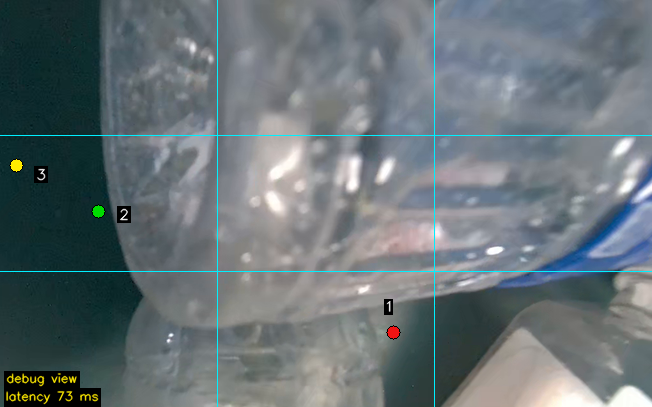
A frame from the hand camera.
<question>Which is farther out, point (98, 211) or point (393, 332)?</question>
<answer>Point (393, 332).</answer>
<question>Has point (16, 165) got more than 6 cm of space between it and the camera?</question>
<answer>Yes.</answer>
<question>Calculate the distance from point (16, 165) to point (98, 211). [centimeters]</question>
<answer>About 2.5 cm.</answer>
